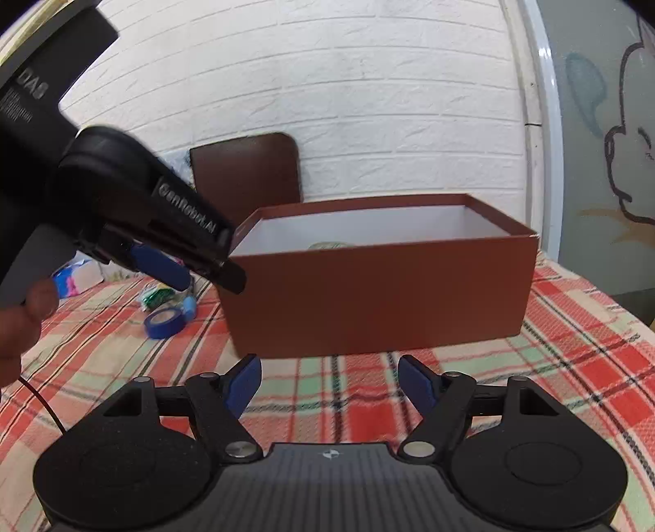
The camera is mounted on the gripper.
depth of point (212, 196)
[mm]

approx. 537mm

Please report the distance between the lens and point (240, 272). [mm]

approx. 169mm

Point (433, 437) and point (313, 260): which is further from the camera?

point (313, 260)

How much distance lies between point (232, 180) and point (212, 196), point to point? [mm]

approx. 52mm

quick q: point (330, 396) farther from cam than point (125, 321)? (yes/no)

no

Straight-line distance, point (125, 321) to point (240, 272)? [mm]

approx. 330mm

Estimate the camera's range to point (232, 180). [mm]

approx. 527mm

